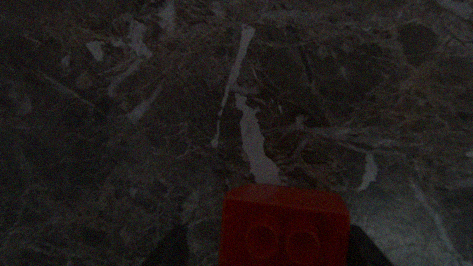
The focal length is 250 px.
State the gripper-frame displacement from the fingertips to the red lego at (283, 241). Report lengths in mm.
8 right / 1 up / 0 back
